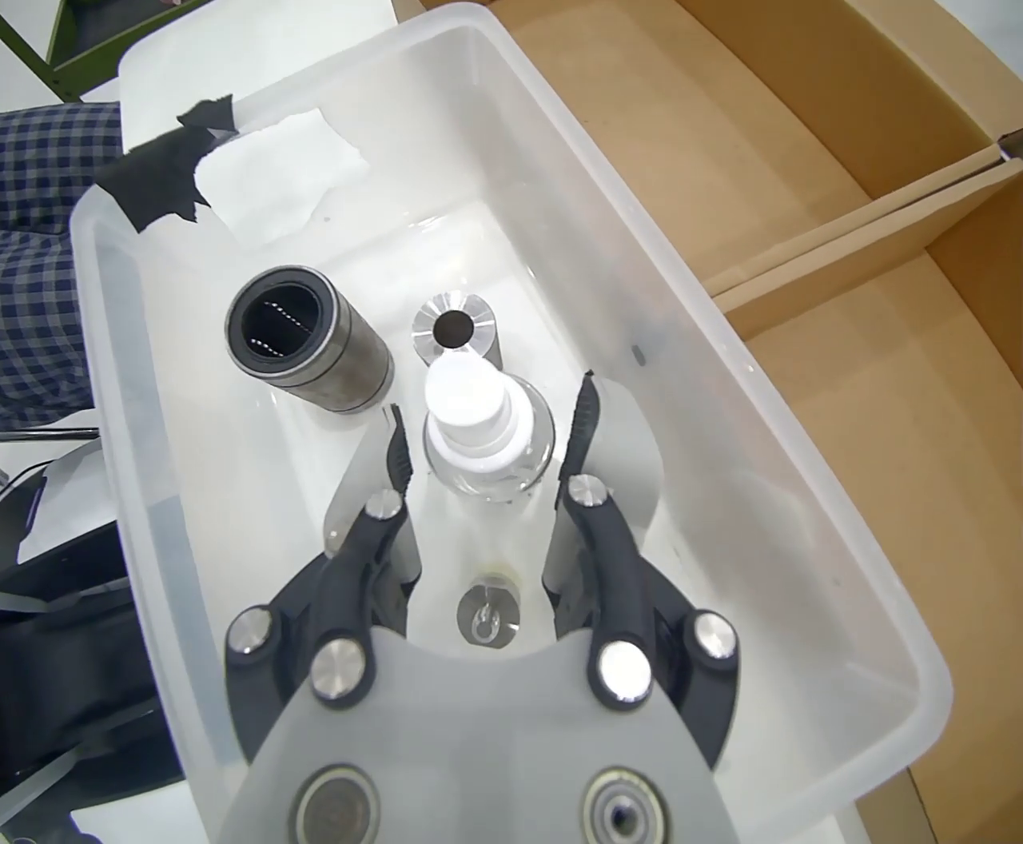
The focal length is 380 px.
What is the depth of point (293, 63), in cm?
28.7
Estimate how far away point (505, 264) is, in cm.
22.8
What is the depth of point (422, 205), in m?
0.23
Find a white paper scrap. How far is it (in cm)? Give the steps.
Location: (272, 179)
Endpoints: (248, 134), (312, 213)
Size in the image = √((312 − 248)² + (213 − 134)²) = 102 px
Real size ≈ 4.5 cm
Depth = focal length × real size / size in the image = 380 × 4.5 / 102 = 16.8 cm
